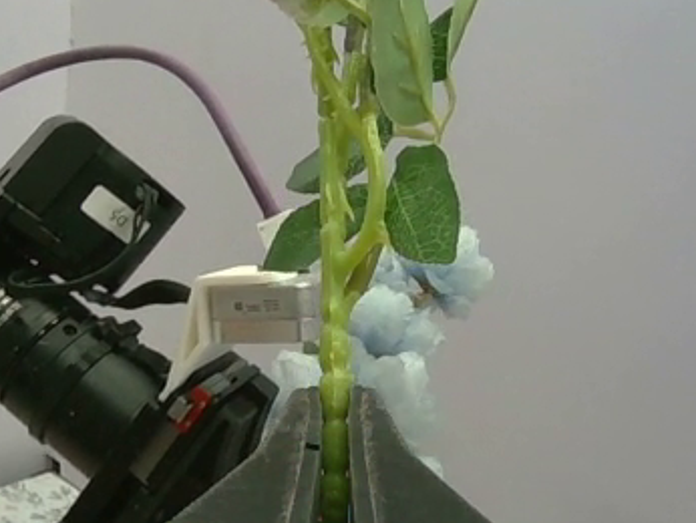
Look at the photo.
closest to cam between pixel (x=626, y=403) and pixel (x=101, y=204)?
pixel (x=101, y=204)
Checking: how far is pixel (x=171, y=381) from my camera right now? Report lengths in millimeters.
303 mm
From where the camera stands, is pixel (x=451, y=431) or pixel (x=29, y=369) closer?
pixel (x=29, y=369)
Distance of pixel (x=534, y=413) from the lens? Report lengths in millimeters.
614 mm
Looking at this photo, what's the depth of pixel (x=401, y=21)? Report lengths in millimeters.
154 mm
